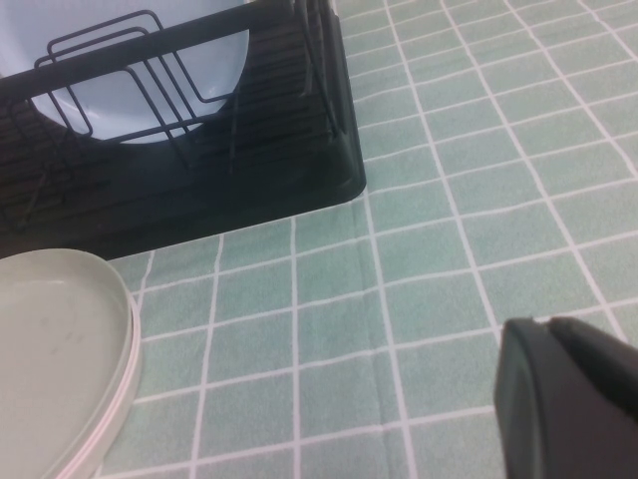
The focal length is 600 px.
Question: i need the depth for the spot at (224, 465)
Report lengths in centimeters. Digits only.
Answer: 25.6

Question: Give me the range from the camera to the spot at (105, 380). Report lengths in centimeters. Digits only.
Answer: 30.8

Question: Tell me the distance between the camera and the spot at (72, 191). Report lengths in centimeters. Digits only.
Answer: 44.8

Question: camera to the spot at (254, 66) distance pls
Report lengths in centimeters. Digits only.
Answer: 52.2

Question: Which lies at a shorter distance from the camera: the spot at (247, 441) or the spot at (442, 244)?
Answer: spot at (247, 441)

